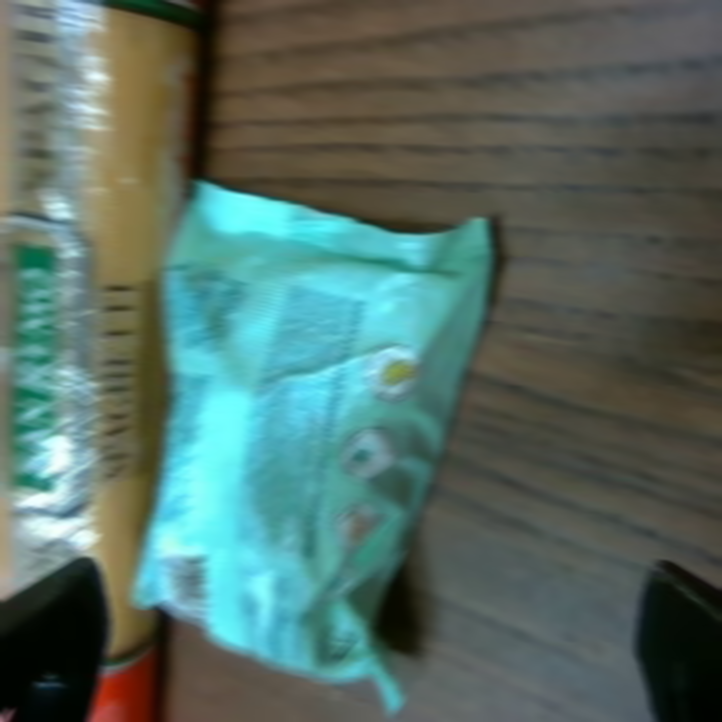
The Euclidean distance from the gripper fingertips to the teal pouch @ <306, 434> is 5.3 cm.
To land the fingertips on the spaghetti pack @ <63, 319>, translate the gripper 7.7 cm to the left, 1.3 cm up and 7.8 cm forward.
